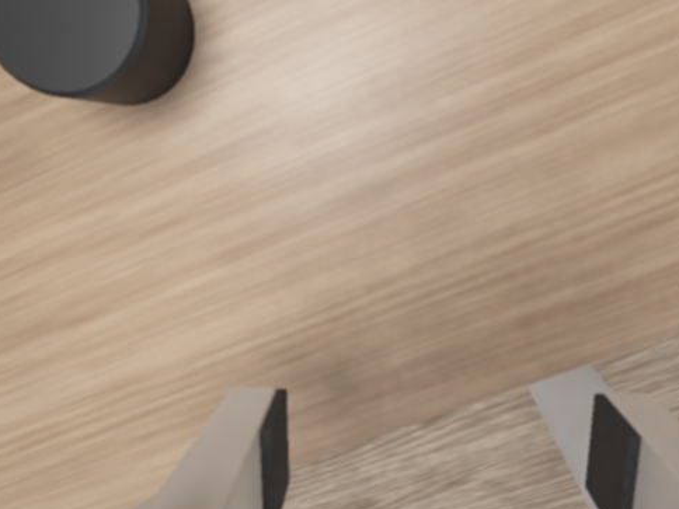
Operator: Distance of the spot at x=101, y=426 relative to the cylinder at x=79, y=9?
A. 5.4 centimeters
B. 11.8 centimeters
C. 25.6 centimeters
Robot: B.
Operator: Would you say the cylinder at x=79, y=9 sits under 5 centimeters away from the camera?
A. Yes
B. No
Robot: B.
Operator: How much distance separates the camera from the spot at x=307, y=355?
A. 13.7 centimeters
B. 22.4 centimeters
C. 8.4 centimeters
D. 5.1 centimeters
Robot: A.
